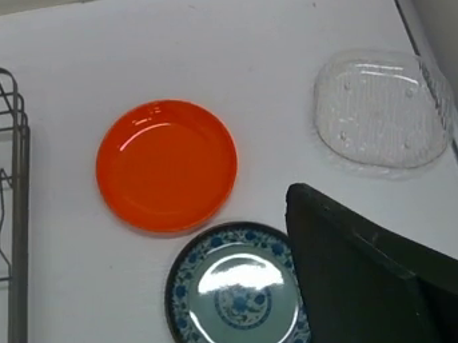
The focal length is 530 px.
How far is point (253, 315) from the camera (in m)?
0.499
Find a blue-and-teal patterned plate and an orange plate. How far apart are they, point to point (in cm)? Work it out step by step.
Blue-and-teal patterned plate: pixel (235, 311), depth ≈ 50.2 cm
Orange plate: pixel (167, 158), depth ≈ 58.1 cm
Gap across the image ≈ 15.6 cm
Depth gap = 58.1 - 50.2 = 7.9 cm
Total distance = sqrt(gap across the image^2 + depth gap^2) = sqrt(15.6^2 + 7.9^2) = 17.5 cm
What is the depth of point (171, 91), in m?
0.622
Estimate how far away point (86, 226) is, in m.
0.562
